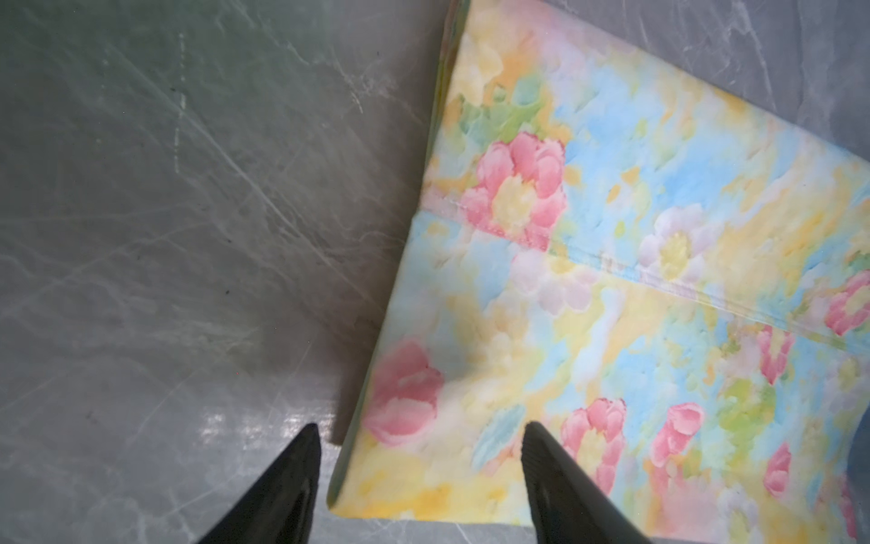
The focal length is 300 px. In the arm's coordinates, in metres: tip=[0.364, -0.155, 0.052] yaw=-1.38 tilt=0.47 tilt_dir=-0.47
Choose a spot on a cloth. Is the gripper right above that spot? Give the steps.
Cloth: at (632, 289)
Going straight down, the gripper lands at: (413, 413)
Offset right in the image ≈ 0.099 m
Offset up in the image ≈ 0.037 m
Image right, in the arm's axes = (cos(yaw), sin(yaw)) = (cos(-1.38), sin(-1.38)) = (0.190, -0.982)
Image up, in the arm's axes = (-sin(yaw), cos(yaw)) = (0.982, 0.190)
Move = offset right × image right + offset up × image up = 0.099 × (0.190, -0.982) + 0.037 × (0.982, 0.190) = (0.055, -0.090) m
Target = tip + move = (0.364, -0.155) + (0.055, -0.090) = (0.419, -0.245) m
Length of the move = √(0.055² + (-0.090)²) = 0.105 m
Lined up (within 0.02 m)? 0.105 ≥ 0.02, so no
